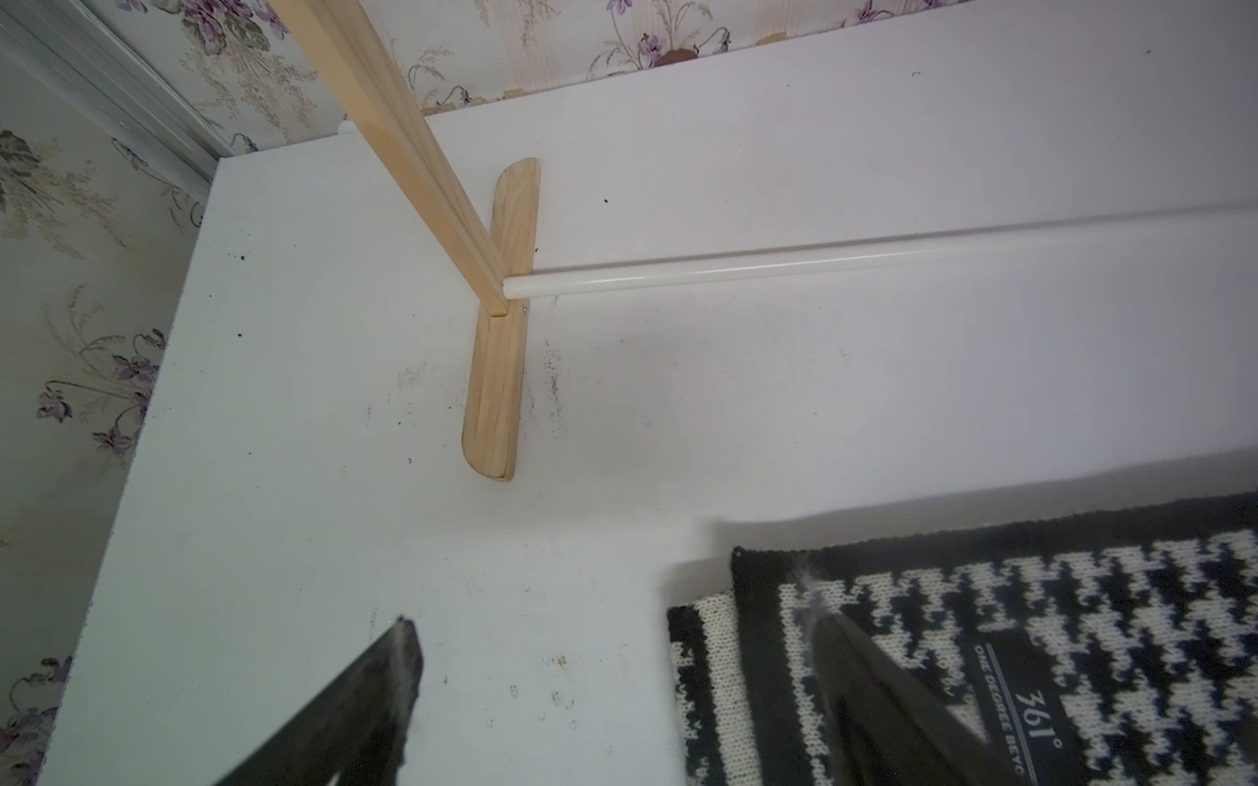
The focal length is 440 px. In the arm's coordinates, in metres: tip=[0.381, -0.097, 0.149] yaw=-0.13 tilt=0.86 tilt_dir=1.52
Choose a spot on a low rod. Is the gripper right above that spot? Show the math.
Low rod: pixel (816, 261)
Going straight down, the gripper lands at: (648, 603)
Offset right in the picture: about 0.111 m
Offset up in the picture: about 0.184 m
Picture right, in the arm's axes = (cos(yaw), sin(yaw)) = (cos(-0.13), sin(-0.13)) = (0.992, -0.130)
Picture up, in the arm's axes = (-sin(yaw), cos(yaw)) = (0.130, 0.992)
Move = offset right * picture right + offset up * picture up = 0.111 * (0.992, -0.130) + 0.184 * (0.130, 0.992) = (0.134, 0.168) m
Target = tip + move = (0.381, -0.097) + (0.134, 0.168) = (0.515, 0.071) m
Distance to move = sqrt(0.134^2 + 0.168^2) = 0.215 m
Lined up (within 0.02 m)? 0.215 >= 0.02, so no
